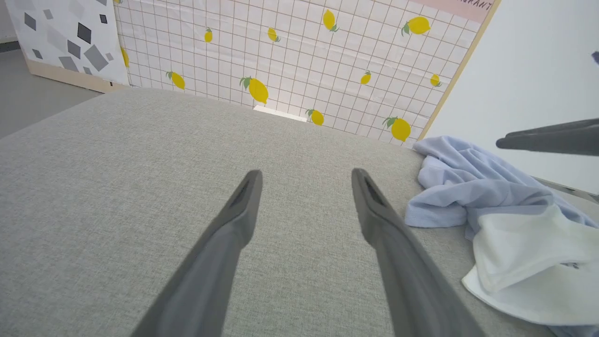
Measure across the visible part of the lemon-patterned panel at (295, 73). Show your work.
Actual span ≈ 127.4 cm
Opposite edges: (128, 73), (456, 73)
Span in pixels = 456 - 128 = 328 px
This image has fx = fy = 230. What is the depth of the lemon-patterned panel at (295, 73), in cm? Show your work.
Distance from the camera = focal length · actual span / span in pixels = 230 · 127.4 / 328 = 89.3 cm
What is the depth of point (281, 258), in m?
0.189
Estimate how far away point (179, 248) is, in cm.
17.9
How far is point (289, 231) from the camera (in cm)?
21.0
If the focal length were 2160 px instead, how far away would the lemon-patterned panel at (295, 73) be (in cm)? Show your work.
Distance from the camera = focal length · actual span / span in pixels = 2160 · 127.4 / 328 = 839.0 cm
